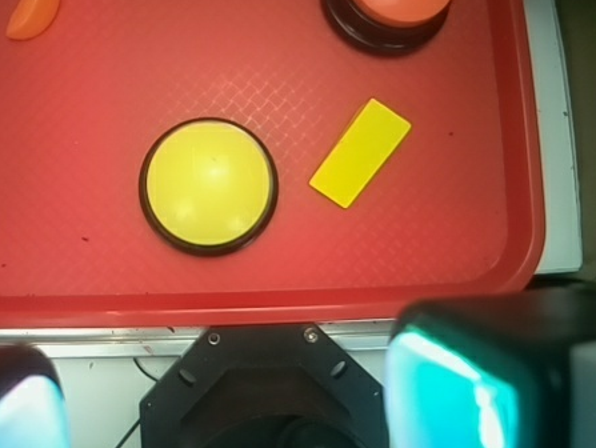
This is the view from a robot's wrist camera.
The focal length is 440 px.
Q1. How far does the yellow wedge block at (x=362, y=152) lie from the point of view of this shot? Tell me briefly.
A1. That's 318 millimetres.

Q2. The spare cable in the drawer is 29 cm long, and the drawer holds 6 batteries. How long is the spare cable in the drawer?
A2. 29 cm

Q3. Which is nearer to us in this shot, the surface at (x=254, y=348) or the surface at (x=564, y=220)? Tell me briefly.
A3. That's the surface at (x=254, y=348).

Q4. Depth estimate for the yellow button at (x=208, y=184), please. Tell me briefly.
A4. That's 271 millimetres.

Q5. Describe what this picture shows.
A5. A red tray holds a round yellow button, a yellow block, an orange button and a small orange piece, with parts of a gripper at the bottom edge.

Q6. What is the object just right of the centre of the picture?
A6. A yellow rectangular block

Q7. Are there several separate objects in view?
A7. Yes, there are several

